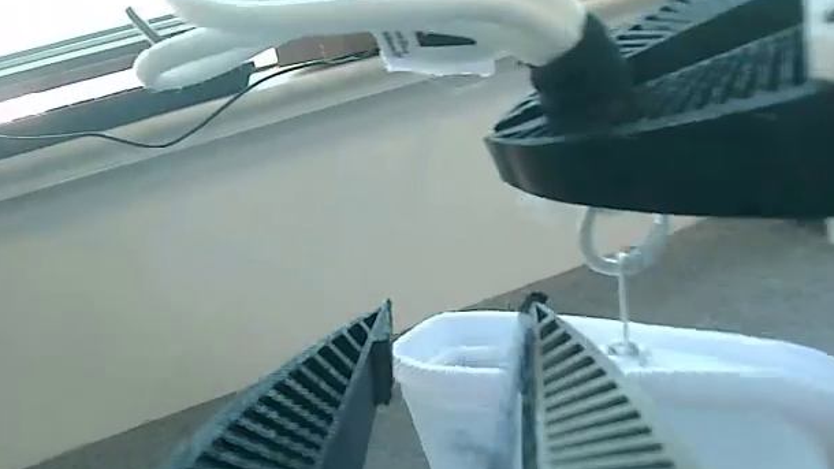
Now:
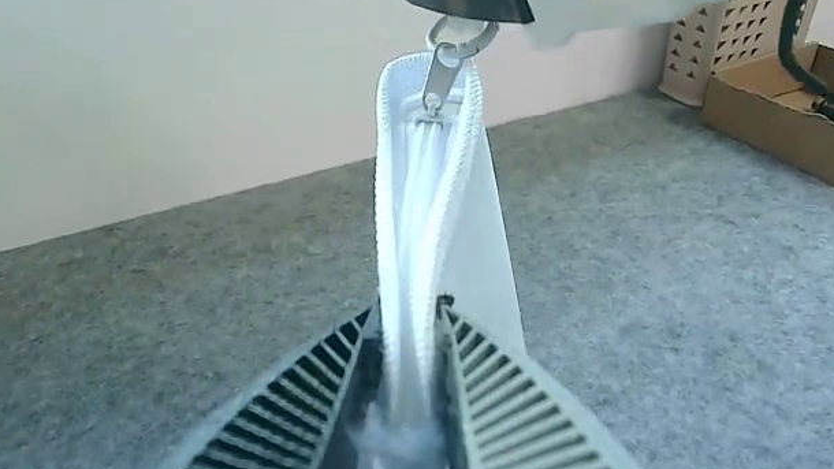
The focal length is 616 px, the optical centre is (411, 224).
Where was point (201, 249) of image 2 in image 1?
hidden
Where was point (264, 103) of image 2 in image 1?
[415, 263]
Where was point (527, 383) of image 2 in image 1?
on the gripper
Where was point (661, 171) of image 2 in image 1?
[803, 287]
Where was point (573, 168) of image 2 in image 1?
[710, 293]
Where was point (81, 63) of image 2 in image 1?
[275, 249]
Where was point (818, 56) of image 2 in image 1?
out of view
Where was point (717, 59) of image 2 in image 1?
out of view
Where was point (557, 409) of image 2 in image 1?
on the gripper
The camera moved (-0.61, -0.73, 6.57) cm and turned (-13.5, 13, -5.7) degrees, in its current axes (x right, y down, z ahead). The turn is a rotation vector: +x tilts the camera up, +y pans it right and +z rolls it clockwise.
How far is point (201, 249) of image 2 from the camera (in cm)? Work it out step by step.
Same point in image 1: hidden, so can't triangulate
Depth ≈ 46.3 cm
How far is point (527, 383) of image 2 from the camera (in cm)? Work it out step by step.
Same point in image 1: it moves with the camera, so can't triangulate
Depth ≈ 10.5 cm
